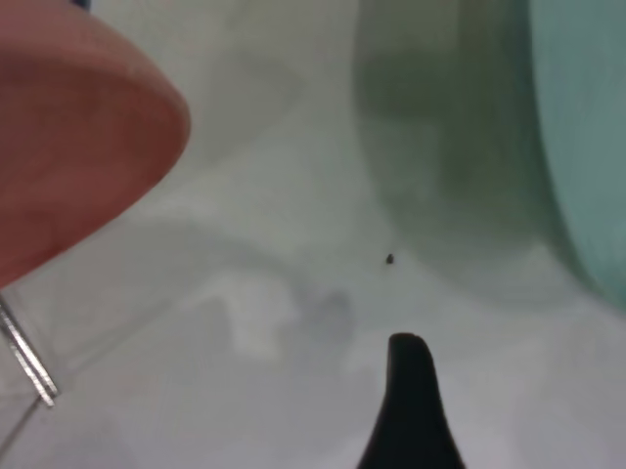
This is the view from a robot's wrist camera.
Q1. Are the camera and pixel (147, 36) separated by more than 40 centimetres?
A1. no

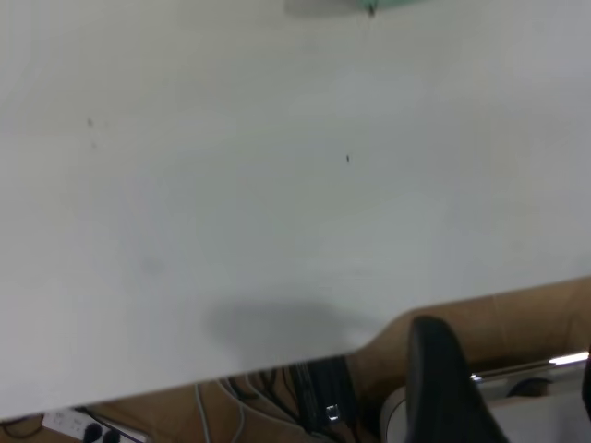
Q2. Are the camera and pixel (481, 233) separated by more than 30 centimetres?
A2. yes

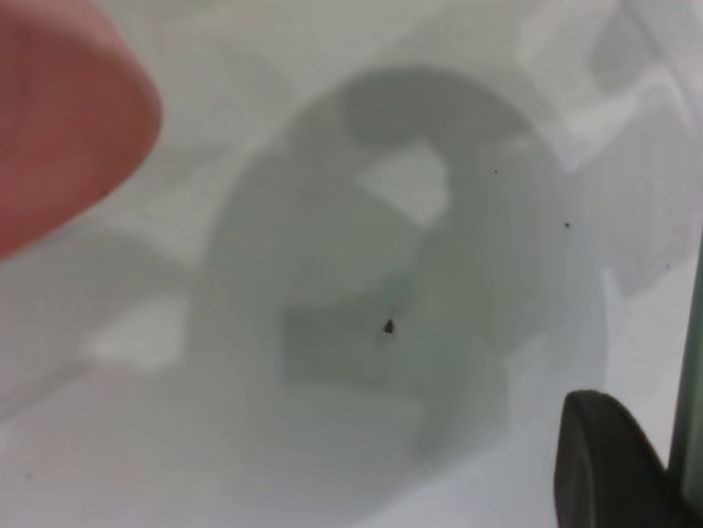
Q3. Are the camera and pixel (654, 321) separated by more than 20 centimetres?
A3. yes

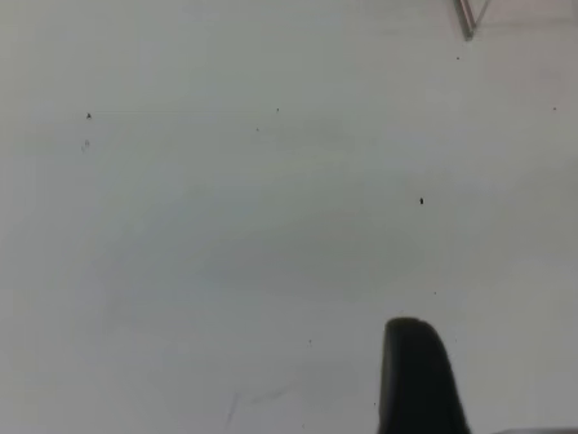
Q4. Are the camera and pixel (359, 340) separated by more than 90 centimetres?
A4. no

